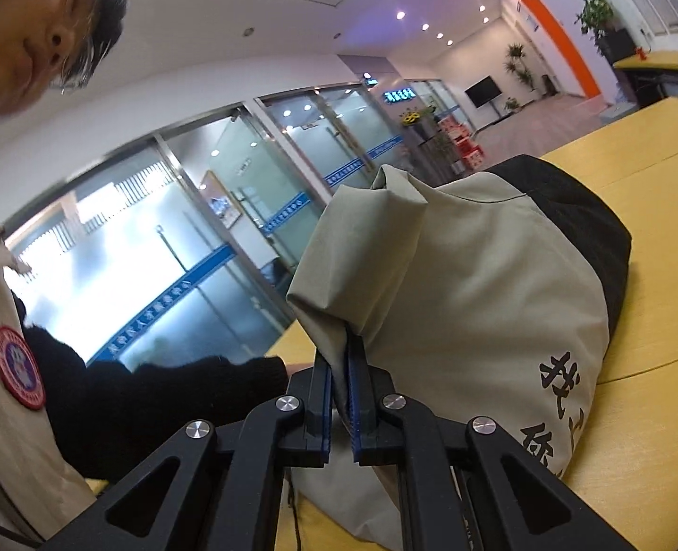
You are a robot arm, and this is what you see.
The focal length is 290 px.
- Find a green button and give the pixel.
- I can't spot any green button.
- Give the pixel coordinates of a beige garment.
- (470,281)
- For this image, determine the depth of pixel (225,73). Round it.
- Approx. 2.2 m.
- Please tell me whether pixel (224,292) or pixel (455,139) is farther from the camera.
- Pixel (455,139).
